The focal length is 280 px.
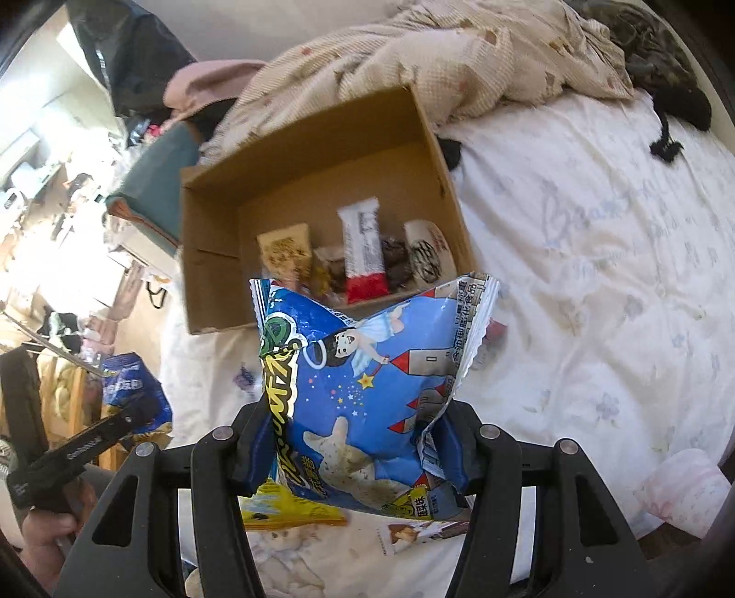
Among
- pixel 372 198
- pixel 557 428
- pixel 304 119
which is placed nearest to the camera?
pixel 557 428

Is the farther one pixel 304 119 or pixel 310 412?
pixel 304 119

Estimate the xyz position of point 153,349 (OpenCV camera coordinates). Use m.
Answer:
(-1.146, 0.247, 1.290)

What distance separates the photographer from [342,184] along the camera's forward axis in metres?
0.315

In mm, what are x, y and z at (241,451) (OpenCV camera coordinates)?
(-34, 43, 70)

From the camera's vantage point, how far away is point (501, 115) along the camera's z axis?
344 mm

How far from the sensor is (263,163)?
28.0 cm

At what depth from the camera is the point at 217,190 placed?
30.7 cm

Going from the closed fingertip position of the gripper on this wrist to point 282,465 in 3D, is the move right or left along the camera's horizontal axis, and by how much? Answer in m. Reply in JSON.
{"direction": "left", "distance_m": 0.029}

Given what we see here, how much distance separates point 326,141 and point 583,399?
1.132 feet

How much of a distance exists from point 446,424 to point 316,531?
0.213 m

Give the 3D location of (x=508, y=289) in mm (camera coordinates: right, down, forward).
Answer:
(140, -15, 232)

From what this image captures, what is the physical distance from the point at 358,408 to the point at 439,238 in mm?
234

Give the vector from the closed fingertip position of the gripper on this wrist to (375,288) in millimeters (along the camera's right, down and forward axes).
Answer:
(18, -53, 135)

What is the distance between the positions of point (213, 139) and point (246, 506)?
0.937 meters

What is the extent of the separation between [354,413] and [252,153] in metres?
0.284

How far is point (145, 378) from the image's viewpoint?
192mm

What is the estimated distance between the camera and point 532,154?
282mm

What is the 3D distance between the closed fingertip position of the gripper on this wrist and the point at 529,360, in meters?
0.160

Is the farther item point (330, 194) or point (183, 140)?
point (183, 140)

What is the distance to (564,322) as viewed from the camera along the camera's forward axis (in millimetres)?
194

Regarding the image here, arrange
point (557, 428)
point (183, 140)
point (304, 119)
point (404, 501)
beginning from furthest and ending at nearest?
point (183, 140)
point (304, 119)
point (557, 428)
point (404, 501)

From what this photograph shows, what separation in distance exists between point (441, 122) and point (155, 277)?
144.4 cm

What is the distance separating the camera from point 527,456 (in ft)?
0.213

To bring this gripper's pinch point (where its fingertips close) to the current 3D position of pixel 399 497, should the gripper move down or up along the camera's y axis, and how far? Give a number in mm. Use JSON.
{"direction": "down", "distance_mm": 28}

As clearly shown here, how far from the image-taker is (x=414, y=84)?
0.618 ft

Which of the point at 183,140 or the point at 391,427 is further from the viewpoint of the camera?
the point at 183,140
